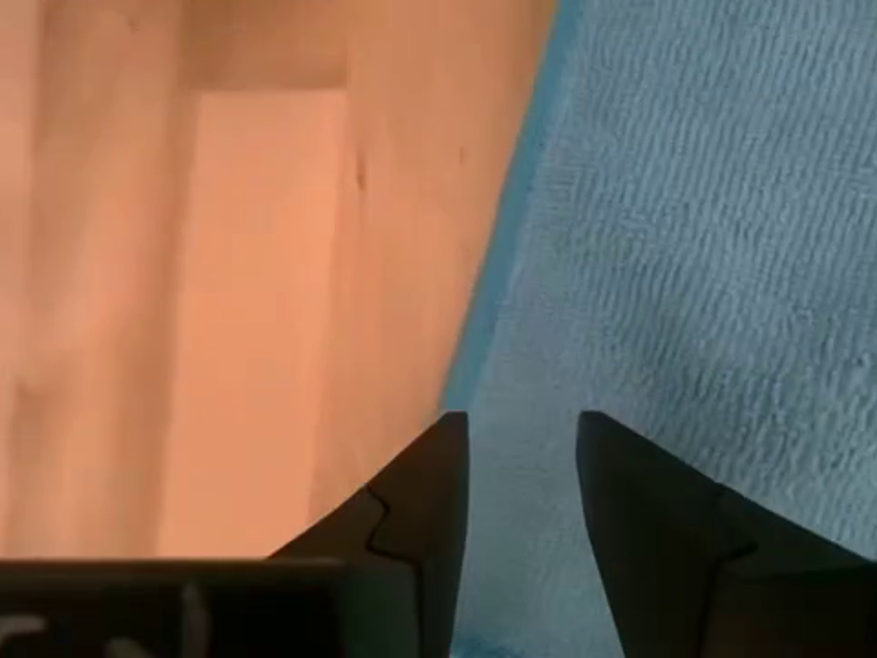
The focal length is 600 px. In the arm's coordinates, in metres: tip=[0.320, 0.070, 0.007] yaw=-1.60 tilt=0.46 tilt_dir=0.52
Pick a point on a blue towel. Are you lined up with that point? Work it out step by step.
Blue towel: at (770, 284)
Where the gripper would land: (547, 422)
Gap right in the image ≈ 0.044 m
Gap up in the image ≈ 0.028 m
Image right, in the arm's axes = (cos(yaw), sin(yaw)) = (cos(-1.60), sin(-1.60)) = (-0.029, -1.000)
Image up, in the arm's axes = (-sin(yaw), cos(yaw)) = (1.000, -0.029)
Move = gap right * image right + gap up * image up = 0.044 * (-0.029, -1.000) + 0.028 * (1.000, -0.029) = (0.027, -0.045) m
Target = tip + move = (0.320, 0.070) + (0.027, -0.045) = (0.347, 0.025) m
Distance to move = sqrt(0.027^2 + (-0.045)^2) = 0.052 m
Lined up (within 0.02 m)? 0.052 >= 0.02, so no
